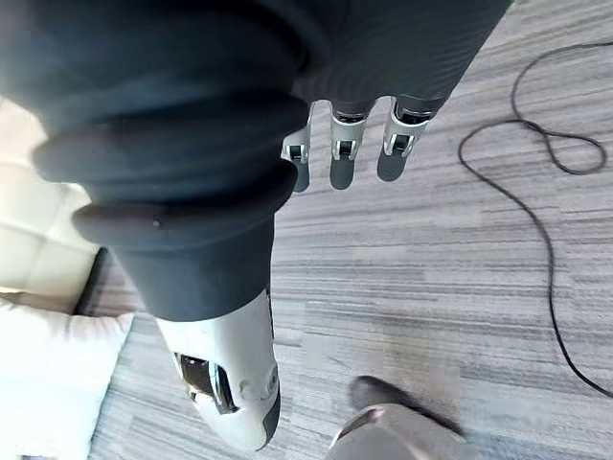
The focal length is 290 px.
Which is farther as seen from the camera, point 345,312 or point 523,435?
point 345,312

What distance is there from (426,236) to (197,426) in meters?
0.661

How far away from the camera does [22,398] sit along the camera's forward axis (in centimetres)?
71.8

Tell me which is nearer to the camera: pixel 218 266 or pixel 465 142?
pixel 218 266

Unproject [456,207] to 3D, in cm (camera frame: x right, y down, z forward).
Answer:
(32.4, -7.0, 59.6)

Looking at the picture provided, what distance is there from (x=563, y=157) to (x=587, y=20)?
1.199 feet

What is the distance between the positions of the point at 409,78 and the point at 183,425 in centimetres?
81.3

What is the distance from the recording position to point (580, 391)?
0.426 metres

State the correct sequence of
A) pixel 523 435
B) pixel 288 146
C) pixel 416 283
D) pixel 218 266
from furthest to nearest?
1. pixel 416 283
2. pixel 523 435
3. pixel 288 146
4. pixel 218 266

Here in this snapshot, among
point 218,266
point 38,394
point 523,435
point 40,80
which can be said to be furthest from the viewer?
point 38,394

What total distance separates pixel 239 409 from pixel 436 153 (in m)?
0.706

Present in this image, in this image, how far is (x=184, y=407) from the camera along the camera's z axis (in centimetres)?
69.6

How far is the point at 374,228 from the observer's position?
65.7 centimetres

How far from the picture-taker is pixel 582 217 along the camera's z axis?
1.651 feet

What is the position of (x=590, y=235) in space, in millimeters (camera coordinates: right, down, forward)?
(499, -11, 490)

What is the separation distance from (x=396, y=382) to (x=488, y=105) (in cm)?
62.5

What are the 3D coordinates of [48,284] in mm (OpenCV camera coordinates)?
(-818, 139, 944)

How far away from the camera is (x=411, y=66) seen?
0.247 feet

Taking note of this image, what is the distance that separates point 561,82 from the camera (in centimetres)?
59.4

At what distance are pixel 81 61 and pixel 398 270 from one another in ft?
2.014

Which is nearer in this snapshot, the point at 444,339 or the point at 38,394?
the point at 444,339

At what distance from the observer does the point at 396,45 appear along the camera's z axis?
66 millimetres

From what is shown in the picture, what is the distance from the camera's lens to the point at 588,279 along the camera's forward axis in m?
0.471
